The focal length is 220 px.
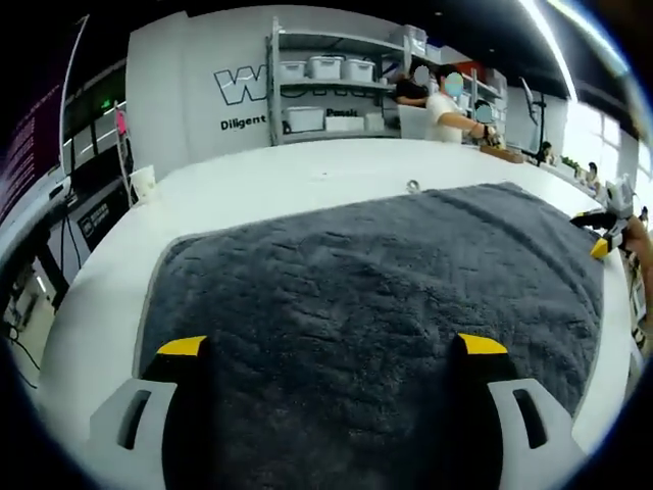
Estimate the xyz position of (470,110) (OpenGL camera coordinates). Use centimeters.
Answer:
(214.1, 204.7, -230.8)

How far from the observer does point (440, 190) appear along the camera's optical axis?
0.32 meters

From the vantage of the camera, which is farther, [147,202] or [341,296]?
[147,202]

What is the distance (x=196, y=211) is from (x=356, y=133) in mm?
2258

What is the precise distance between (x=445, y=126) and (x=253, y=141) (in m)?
2.01

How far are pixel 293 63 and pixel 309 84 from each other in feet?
0.94

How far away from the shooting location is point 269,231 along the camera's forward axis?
0.704 ft

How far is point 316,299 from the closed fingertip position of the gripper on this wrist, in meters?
0.02

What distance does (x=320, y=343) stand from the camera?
0.364 feet

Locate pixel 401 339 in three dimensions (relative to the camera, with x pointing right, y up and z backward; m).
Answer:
(0.040, -0.054, -0.110)

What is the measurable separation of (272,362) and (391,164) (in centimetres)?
48.6

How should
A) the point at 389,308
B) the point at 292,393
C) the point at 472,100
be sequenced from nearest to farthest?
the point at 292,393 < the point at 389,308 < the point at 472,100

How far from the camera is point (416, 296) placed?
0.14 metres

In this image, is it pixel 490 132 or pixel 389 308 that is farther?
pixel 490 132

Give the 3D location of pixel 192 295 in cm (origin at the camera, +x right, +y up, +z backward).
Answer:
(-10.6, -3.9, -13.7)

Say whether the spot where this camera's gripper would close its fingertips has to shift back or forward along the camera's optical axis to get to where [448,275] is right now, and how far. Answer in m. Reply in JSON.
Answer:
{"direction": "forward", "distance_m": 0.029}

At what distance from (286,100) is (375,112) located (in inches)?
49.77

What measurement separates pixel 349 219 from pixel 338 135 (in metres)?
2.18

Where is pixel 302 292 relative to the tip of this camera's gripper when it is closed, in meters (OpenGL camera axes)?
(-0.017, 0.018, -0.019)

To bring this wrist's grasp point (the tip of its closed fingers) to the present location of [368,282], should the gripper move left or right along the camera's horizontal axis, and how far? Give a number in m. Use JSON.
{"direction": "right", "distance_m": 0.030}

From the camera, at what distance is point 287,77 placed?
1.59 metres

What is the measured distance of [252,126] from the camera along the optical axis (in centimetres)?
210.1

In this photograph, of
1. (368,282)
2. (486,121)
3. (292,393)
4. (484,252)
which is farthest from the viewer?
(486,121)

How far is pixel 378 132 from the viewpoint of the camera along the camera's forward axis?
226.0 cm

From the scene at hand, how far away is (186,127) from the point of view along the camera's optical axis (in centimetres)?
166.5

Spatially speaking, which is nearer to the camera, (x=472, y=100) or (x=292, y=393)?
(x=292, y=393)

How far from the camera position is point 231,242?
7.70 inches
